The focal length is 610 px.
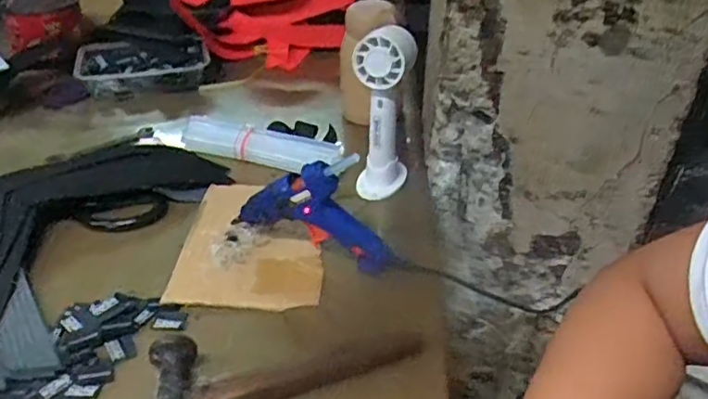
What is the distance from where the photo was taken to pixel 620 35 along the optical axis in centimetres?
48.8

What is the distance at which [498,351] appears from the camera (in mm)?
707

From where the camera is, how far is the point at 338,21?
84.9 cm

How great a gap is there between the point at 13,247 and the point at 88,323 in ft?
0.397

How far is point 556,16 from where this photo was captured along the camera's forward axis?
48.0 centimetres

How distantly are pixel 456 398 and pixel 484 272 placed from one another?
203mm

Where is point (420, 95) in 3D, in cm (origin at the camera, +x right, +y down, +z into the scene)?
(8.2, -12.9, 75.3)

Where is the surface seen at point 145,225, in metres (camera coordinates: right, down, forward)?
(-0.201, 0.025, 0.588)

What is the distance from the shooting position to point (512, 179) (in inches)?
22.25

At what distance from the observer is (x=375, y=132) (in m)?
0.622

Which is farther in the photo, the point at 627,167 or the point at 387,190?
the point at 387,190

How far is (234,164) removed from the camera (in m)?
0.670

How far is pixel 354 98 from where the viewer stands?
74.7 cm

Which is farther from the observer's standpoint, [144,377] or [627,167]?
[627,167]

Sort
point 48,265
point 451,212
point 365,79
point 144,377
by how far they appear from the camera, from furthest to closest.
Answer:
point 451,212 → point 365,79 → point 48,265 → point 144,377

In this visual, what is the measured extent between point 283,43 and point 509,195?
52.3 cm

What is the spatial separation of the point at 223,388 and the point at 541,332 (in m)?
0.407

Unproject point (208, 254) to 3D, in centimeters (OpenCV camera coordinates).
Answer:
(-13.0, 4.9, 54.0)

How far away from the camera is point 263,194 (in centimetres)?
52.6

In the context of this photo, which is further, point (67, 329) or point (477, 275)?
point (477, 275)

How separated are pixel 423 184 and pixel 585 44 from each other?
0.785ft

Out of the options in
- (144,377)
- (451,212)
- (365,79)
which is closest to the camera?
(144,377)

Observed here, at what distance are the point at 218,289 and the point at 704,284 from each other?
354mm
